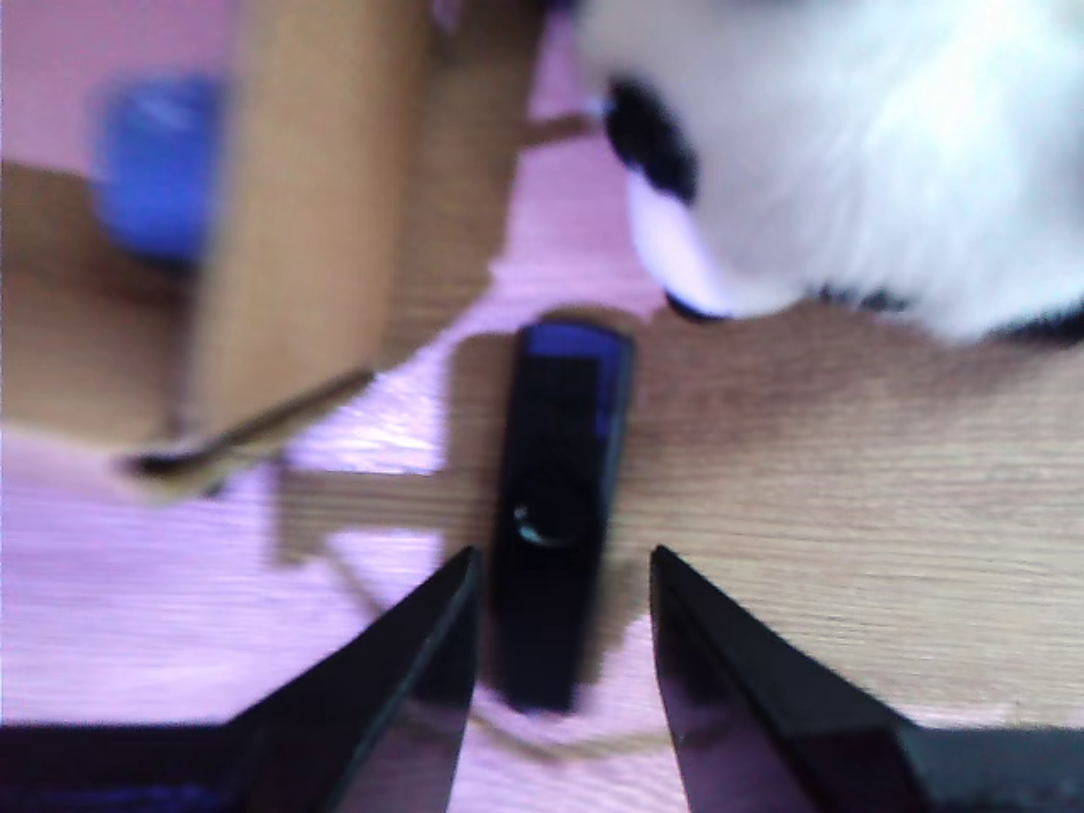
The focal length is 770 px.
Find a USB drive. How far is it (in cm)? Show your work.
Location: (556, 508)
Endpoints: (527, 712), (578, 321)
Span in the image = sqrt((578 - 527)^2 + (712 - 321)^2) = 394 px
Real span: about 7.2 cm
Distance from the camera = focal length * real span / span in the image = 770 * 7.2 / 394 = 14.1 cm
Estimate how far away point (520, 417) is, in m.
0.131
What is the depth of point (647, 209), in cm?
10.4
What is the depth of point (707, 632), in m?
0.098
